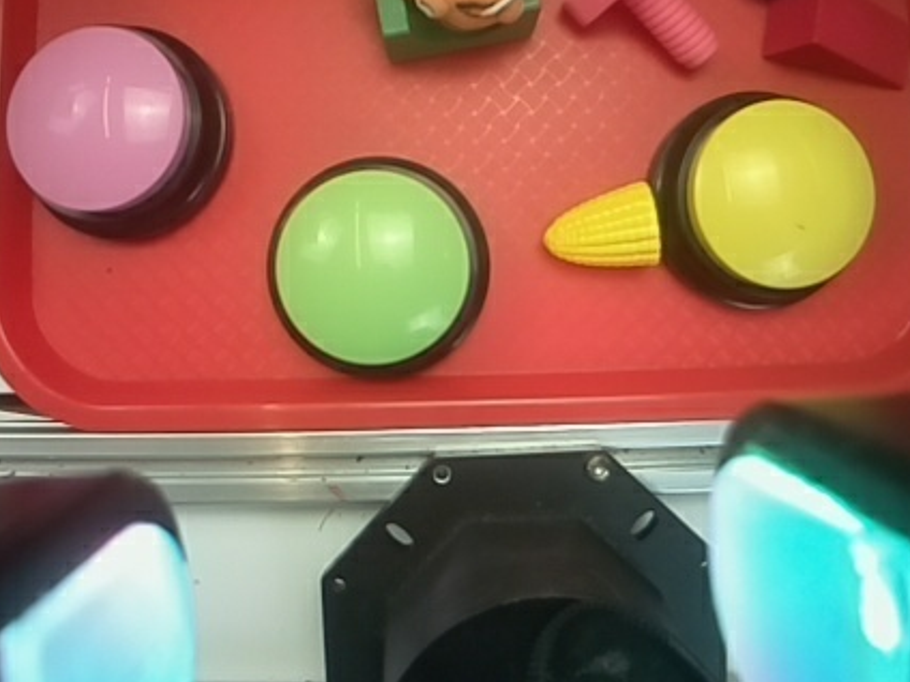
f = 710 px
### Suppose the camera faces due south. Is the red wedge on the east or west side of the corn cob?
West.

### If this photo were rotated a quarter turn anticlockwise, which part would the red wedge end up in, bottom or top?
Top.

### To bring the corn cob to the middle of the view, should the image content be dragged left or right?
Left.

